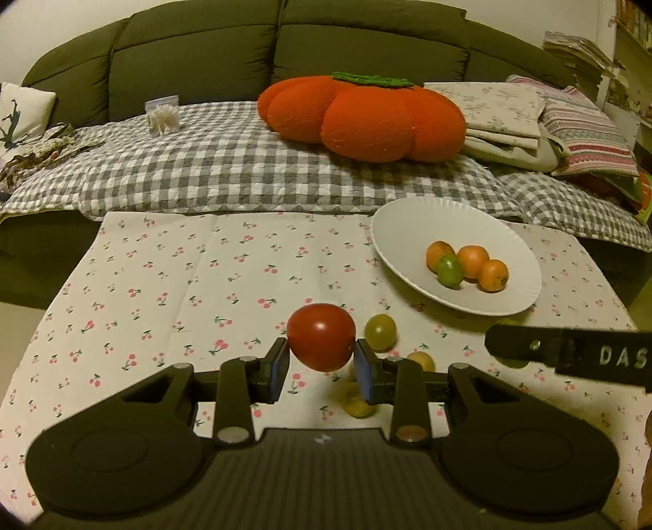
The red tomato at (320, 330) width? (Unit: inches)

Approx. 1.3 in

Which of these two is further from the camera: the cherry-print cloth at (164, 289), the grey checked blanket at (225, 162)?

The grey checked blanket

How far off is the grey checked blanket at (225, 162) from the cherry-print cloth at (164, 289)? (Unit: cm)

Approx. 20.7 cm

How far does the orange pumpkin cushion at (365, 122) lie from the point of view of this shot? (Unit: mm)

Approx. 361 mm

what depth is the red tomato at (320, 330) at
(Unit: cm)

Approx. 14.3 cm

